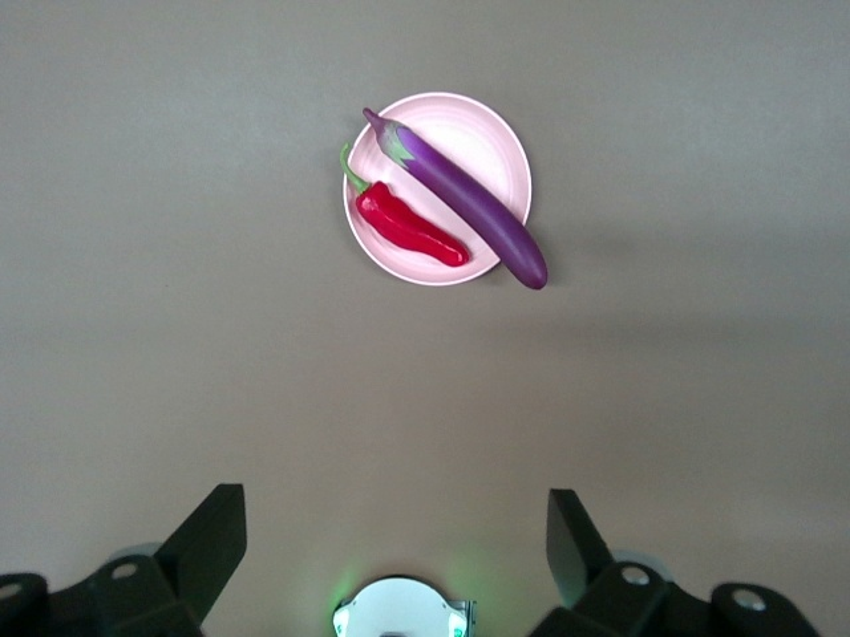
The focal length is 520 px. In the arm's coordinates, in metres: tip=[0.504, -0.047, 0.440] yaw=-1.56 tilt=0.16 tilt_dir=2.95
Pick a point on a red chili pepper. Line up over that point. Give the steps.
Red chili pepper: pixel (381, 209)
Spot straight below the gripper: (432, 287)
Offset right in the picture ≈ -0.051 m
Offset up in the picture ≈ 0.087 m
Picture right, in the arm's axes = (cos(yaw), sin(yaw)) = (cos(-1.56), sin(-1.56)) = (0.011, -1.000)
Picture up, in the arm's axes = (-sin(yaw), cos(yaw)) = (1.000, 0.011)
Move = offset right · picture right + offset up · picture up = -0.051 · (0.011, -1.000) + 0.087 · (1.000, 0.011) = (0.086, 0.052) m
New position = tip + move = (0.504, -0.047) + (0.086, 0.052) = (0.590, 0.005) m
Distance to move = √(0.086² + 0.052²) = 0.100 m
Already lined up (within 0.02 m)? 0.100 ≥ 0.02, so no
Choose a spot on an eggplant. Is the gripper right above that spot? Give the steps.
Eggplant: pixel (438, 173)
Spot straight below the gripper: (432, 287)
Offset right in the picture ≈ 0.009 m
Offset up in the picture ≈ 0.122 m
Picture right, in the arm's axes = (cos(yaw), sin(yaw)) = (cos(-1.56), sin(-1.56)) = (0.011, -1.000)
Picture up, in the arm's axes = (-sin(yaw), cos(yaw)) = (1.000, 0.011)
Move = offset right · picture right + offset up · picture up = 0.009 · (0.011, -1.000) + 0.122 · (1.000, 0.011) = (0.122, -0.008) m
New position = tip + move = (0.504, -0.047) + (0.122, -0.008) = (0.626, -0.055) m
Distance to move = √(0.122² + (-0.008)²) = 0.122 m
Lined up (within 0.02 m)? 0.122 ≥ 0.02, so no
